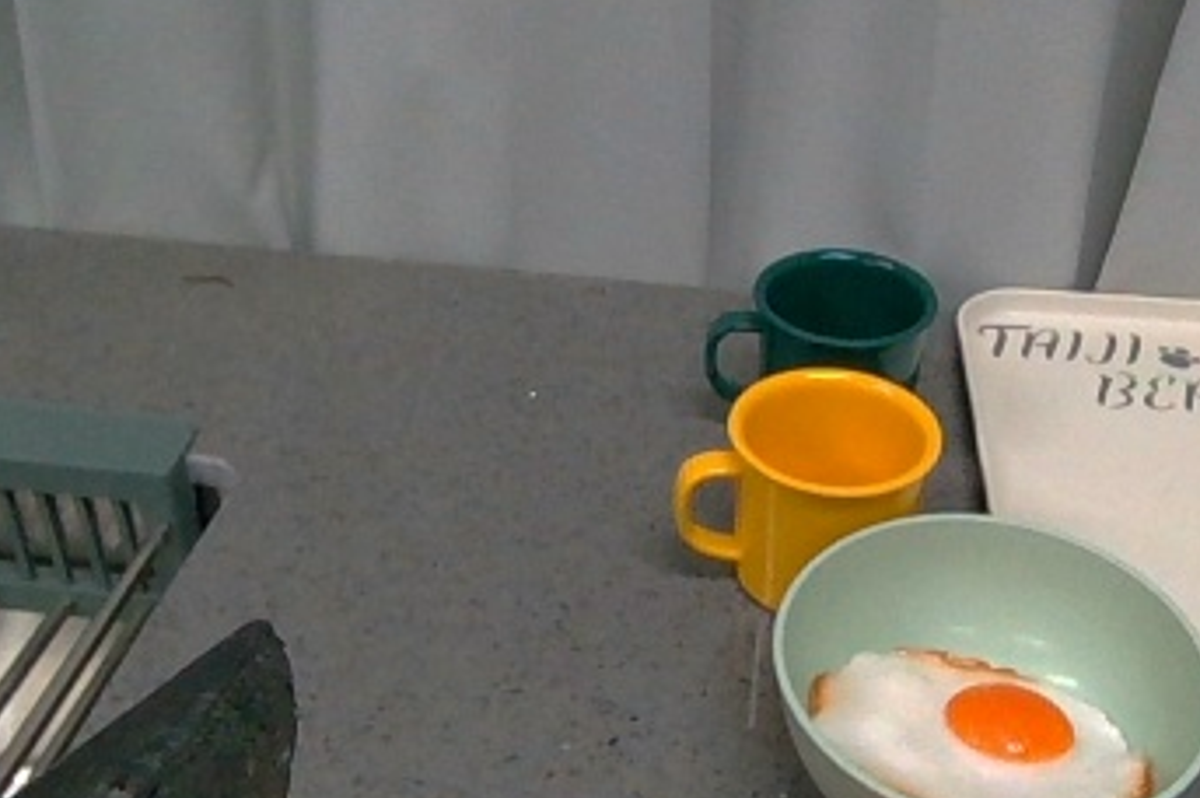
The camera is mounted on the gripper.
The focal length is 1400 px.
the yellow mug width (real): 8.9 centimeters
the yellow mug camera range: 53.2 centimeters
